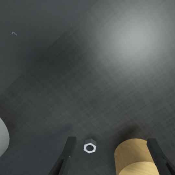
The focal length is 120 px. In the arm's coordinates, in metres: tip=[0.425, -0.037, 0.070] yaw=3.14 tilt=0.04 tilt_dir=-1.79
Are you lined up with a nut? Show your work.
Nut: pixel (89, 148)
Spot straight below the gripper: (109, 122)
Gap right in the picture ≈ -0.028 m
Gap up in the picture ≈ -0.041 m
Picture right, in the arm's axes = (cos(yaw), sin(yaw)) = (cos(3.14), sin(3.14)) = (-1.000, 0.002)
Picture up, in the arm's axes = (-sin(yaw), cos(yaw)) = (-0.002, -1.000)
Move = gap right * picture right + gap up * picture up = -0.028 * (-1.000, 0.002) + (-0.041) * (-0.002, -1.000) = (0.028, 0.041) m
New position = tip + move = (0.425, -0.037) + (0.028, 0.041) = (0.453, 0.004) m
Length of the move = sqrt(0.028^2 + 0.041^2) = 0.050 m
Lined up (within 0.02 m)? 0.050 >= 0.02, so no
